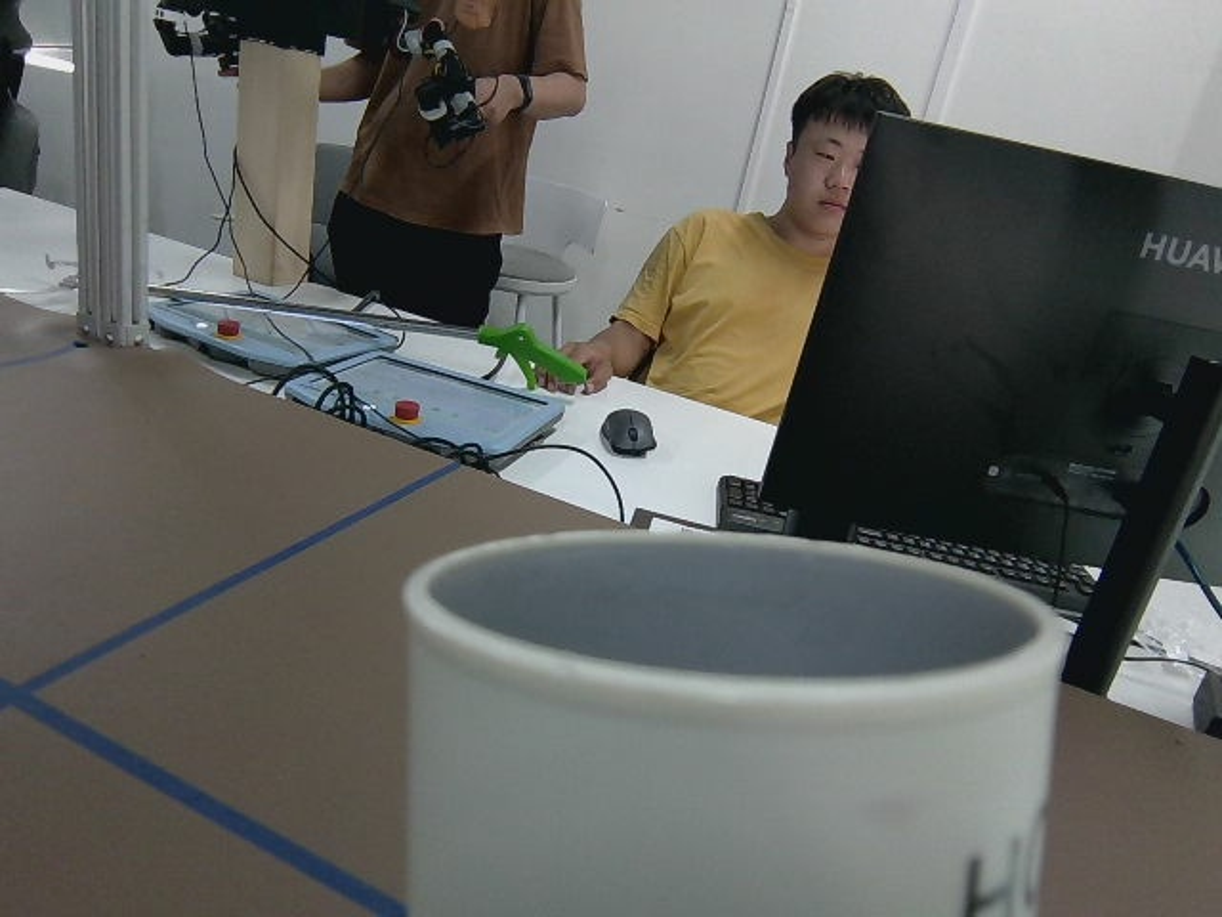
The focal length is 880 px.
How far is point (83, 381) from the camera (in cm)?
79.5
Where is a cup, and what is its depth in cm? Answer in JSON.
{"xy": [676, 725], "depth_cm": 9.2}
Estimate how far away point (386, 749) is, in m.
0.45
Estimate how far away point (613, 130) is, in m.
2.59
